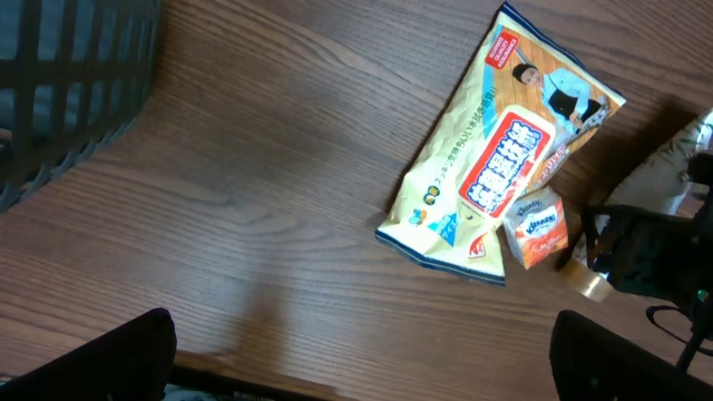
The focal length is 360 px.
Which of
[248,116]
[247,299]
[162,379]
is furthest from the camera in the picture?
[247,299]

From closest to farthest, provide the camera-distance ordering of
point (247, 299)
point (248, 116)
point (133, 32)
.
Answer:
point (133, 32) < point (248, 116) < point (247, 299)

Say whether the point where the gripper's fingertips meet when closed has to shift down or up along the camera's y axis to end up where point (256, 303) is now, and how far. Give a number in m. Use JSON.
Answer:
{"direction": "down", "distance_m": 0.072}

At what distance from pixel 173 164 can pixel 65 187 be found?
97mm

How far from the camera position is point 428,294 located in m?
0.395

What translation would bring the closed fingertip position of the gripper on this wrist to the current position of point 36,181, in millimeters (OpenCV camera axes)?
(-154, -44, 77)

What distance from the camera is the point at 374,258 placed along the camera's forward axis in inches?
14.69

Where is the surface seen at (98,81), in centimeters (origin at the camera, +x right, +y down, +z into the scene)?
(-14.8, -6.8, 20.4)

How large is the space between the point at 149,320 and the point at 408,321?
1.148 feet

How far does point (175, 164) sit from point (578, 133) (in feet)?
1.206

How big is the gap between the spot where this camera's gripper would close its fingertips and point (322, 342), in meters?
0.332

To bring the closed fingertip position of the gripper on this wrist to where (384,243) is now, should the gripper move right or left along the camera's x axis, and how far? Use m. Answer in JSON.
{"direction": "right", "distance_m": 0.027}

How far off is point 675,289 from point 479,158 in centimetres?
18.2

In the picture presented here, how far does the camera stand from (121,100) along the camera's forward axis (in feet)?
0.792

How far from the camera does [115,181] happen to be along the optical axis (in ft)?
1.048

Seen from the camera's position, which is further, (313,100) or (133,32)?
(313,100)

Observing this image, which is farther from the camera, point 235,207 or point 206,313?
point 206,313

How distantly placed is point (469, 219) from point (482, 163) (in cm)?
5.7

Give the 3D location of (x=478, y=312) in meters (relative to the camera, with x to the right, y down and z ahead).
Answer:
(0.136, 0.126, 0.411)

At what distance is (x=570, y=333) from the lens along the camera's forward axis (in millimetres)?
82

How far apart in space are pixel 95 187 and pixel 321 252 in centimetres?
21.2

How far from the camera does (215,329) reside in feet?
1.248

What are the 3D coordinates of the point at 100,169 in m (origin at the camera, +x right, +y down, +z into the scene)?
(-0.227, -0.028, 0.315)

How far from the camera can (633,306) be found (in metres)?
0.432

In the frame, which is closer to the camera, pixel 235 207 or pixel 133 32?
pixel 133 32

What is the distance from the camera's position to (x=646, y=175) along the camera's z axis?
0.350 meters

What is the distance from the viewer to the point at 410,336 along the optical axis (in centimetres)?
41.2
